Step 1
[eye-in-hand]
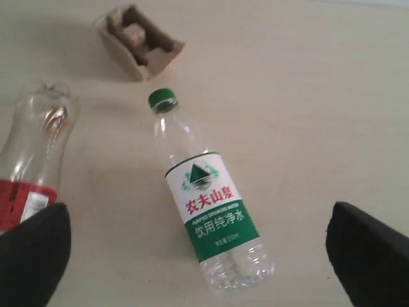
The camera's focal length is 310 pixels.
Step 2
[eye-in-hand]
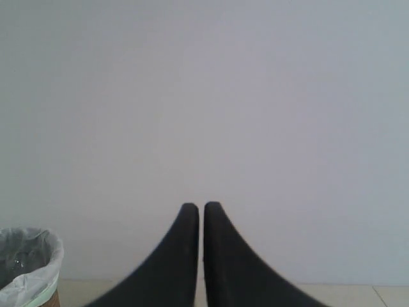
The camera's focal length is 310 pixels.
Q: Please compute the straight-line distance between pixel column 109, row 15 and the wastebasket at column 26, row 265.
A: 546 mm
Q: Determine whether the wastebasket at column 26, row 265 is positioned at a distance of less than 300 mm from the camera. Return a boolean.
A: false
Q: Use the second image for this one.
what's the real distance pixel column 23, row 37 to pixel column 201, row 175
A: 523 mm
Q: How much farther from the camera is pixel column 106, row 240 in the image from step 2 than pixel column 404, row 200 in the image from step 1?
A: 462 mm
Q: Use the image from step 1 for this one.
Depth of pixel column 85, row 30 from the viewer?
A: 451 mm
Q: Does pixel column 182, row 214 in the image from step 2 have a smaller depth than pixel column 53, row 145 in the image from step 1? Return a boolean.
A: true
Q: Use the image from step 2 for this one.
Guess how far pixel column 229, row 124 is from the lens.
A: 744 mm
